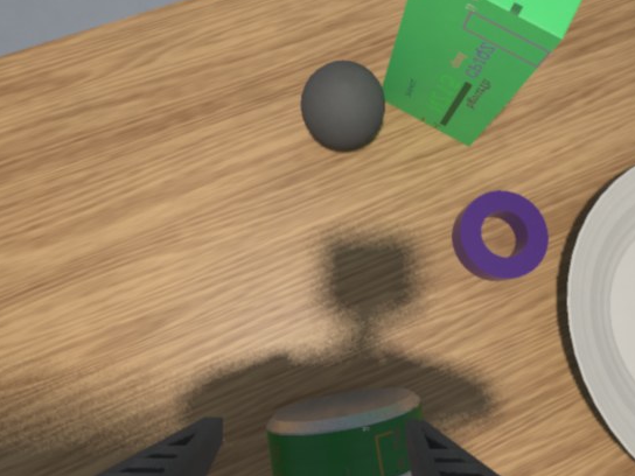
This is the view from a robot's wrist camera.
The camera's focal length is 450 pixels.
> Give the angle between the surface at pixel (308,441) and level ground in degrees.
28 deg
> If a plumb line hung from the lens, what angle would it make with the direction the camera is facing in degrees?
12 deg
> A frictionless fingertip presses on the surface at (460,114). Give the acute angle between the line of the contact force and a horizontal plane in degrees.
0 deg
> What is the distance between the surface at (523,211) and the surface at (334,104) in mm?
146 millimetres
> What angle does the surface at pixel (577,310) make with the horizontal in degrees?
31 deg
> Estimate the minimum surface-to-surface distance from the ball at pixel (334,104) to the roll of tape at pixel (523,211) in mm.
80 millimetres
